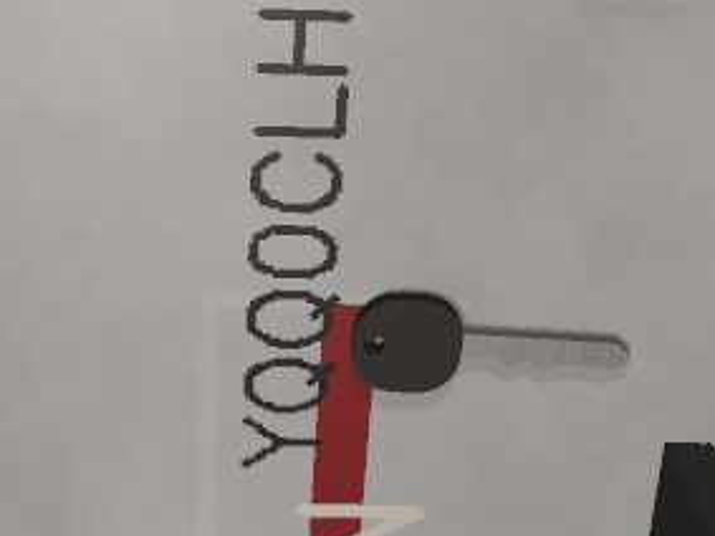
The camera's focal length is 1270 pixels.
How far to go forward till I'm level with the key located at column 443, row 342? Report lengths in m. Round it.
0.11 m.
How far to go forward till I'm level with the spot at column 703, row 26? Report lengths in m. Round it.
0.11 m.
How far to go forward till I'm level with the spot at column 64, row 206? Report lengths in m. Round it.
0.11 m.
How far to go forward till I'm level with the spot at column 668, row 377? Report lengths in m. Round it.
0.11 m.
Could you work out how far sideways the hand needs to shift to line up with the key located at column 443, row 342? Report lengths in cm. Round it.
Right by 3 cm.
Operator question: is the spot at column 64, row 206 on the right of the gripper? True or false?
False.
